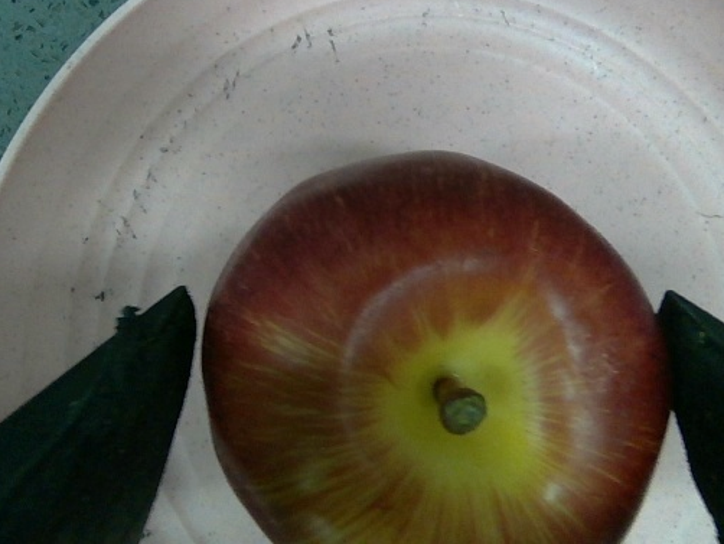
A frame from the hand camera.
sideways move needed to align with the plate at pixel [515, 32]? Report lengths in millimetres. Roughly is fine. Right 33mm.
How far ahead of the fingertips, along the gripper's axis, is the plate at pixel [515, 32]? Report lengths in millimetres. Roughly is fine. 89mm.
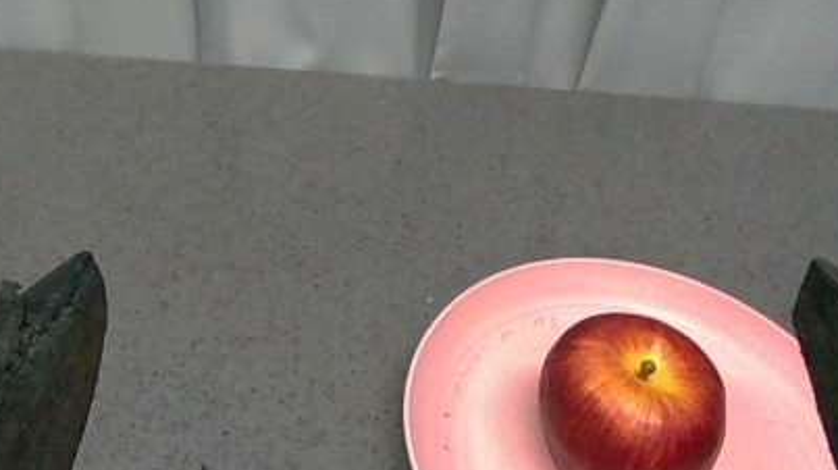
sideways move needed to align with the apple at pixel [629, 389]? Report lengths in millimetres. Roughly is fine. Right 101mm.
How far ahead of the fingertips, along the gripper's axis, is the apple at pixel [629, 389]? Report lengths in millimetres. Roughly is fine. 170mm.
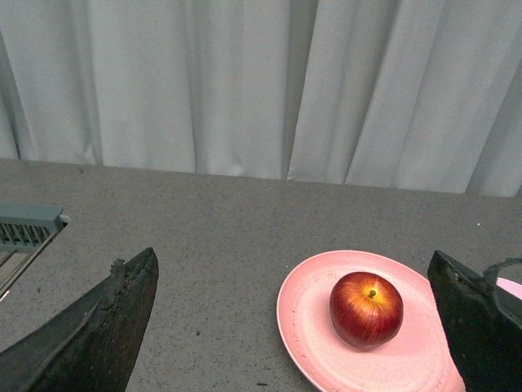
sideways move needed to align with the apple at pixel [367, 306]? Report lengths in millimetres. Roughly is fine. Right 105mm.
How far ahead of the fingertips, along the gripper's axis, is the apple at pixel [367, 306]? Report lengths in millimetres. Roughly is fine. 165mm.
